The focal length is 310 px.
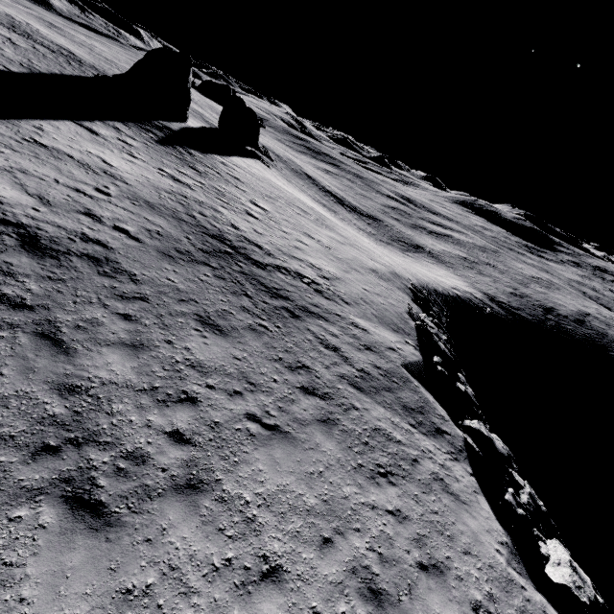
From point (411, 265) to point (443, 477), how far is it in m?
48.5

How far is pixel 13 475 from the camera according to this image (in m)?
5.29

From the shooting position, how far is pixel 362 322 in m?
15.7

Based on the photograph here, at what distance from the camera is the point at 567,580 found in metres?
7.89

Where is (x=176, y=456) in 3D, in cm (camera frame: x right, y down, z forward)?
(-285, 325, 668)

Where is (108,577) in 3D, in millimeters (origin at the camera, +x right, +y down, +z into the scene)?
(-3108, 4237, 4816)

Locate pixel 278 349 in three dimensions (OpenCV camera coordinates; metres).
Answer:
(-1.01, 1.53, 10.98)

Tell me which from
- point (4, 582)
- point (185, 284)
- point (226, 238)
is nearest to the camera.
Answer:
point (4, 582)

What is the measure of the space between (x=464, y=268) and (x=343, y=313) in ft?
231

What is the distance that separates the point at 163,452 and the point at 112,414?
141 centimetres

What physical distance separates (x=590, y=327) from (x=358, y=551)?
89.3 meters

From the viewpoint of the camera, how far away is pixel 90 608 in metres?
4.48

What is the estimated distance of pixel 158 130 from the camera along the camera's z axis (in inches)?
1067

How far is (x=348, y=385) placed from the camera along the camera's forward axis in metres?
11.1

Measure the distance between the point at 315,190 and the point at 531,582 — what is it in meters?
66.9

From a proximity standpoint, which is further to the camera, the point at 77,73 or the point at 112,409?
the point at 77,73

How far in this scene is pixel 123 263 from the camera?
10898mm

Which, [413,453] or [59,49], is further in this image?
[59,49]

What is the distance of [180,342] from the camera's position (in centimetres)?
923

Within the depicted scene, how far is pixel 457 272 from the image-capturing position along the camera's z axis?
68000 millimetres

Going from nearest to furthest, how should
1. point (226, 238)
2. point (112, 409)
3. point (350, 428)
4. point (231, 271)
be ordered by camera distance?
point (112, 409) → point (350, 428) → point (231, 271) → point (226, 238)

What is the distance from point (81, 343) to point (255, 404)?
15.5ft

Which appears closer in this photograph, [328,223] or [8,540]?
[8,540]
